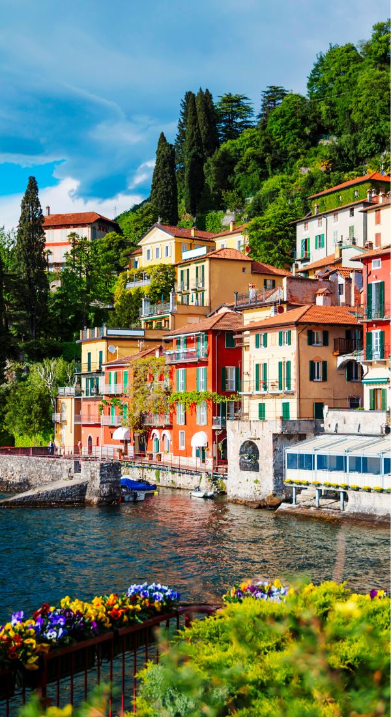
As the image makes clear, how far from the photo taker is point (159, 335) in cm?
6975

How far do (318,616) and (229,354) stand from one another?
151 feet

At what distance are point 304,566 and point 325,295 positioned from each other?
30.1 metres

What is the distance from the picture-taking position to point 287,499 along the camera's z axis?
1617 inches

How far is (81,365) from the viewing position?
73250 millimetres

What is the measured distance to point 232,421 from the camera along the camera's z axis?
1785 inches

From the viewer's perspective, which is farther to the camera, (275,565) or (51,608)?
(275,565)

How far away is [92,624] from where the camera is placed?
9.34 meters

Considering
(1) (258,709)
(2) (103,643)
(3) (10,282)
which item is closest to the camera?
(1) (258,709)

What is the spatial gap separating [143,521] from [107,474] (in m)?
8.69

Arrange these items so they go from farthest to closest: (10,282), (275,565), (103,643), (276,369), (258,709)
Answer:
(10,282)
(276,369)
(275,565)
(103,643)
(258,709)

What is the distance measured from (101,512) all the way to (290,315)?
17.0 metres

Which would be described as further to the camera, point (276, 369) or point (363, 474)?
point (276, 369)

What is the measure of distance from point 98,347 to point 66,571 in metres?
44.3

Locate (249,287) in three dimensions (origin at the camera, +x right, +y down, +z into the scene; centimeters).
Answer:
(434, -564, 6050)

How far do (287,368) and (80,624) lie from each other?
38.3 m

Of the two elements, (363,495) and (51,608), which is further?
(363,495)

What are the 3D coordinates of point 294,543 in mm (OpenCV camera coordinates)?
(4003, 7468, 30562)

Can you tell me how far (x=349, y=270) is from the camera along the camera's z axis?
184ft

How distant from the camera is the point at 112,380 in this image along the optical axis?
66062mm

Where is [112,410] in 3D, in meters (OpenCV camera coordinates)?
(-7.19, 4.49, 65.69)

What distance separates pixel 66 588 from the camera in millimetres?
24578

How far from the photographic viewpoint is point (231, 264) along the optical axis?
70500 millimetres
